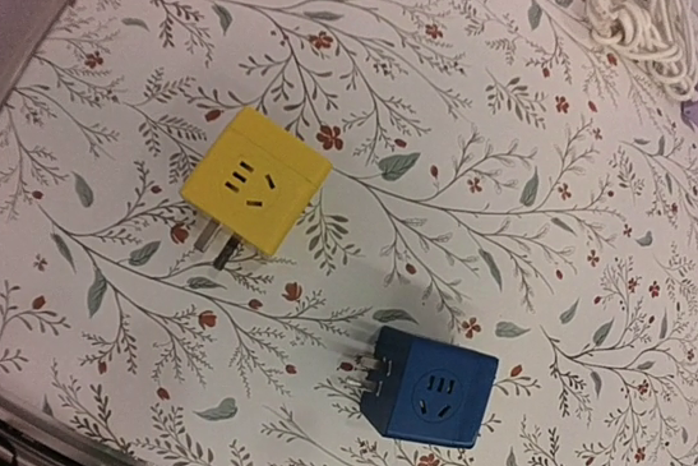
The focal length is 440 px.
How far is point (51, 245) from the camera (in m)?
0.23
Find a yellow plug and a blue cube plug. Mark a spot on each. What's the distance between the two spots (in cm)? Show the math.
Yellow plug: pixel (255, 183), depth ~ 20.9 cm
Blue cube plug: pixel (434, 384), depth ~ 23.4 cm
Difference in the image plane ~ 14.1 cm
Depth difference = 23.4 - 20.9 = 2.5 cm
Distance = sqrt(difference in the image plane**2 + depth difference**2) = sqrt(14.1**2 + 2.5**2) = 14.3 cm
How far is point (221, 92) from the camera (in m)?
0.26
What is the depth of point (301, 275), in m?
0.27
